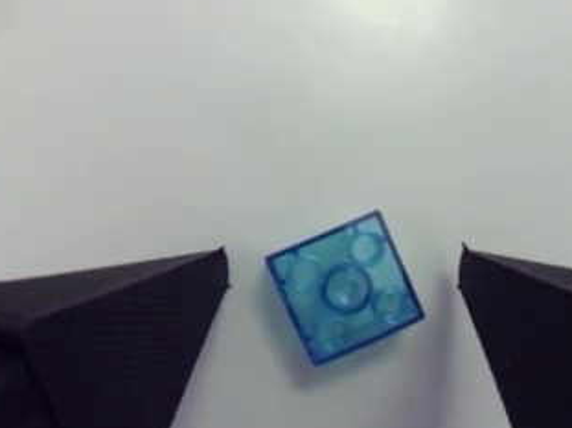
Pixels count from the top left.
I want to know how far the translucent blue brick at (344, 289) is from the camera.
about 10.3 cm

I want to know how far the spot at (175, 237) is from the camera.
about 12.3 cm

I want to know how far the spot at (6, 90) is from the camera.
about 12.9 cm

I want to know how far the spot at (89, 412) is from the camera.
about 5.6 cm

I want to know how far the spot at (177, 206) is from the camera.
about 12.4 cm

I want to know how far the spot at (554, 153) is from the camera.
about 12.1 cm

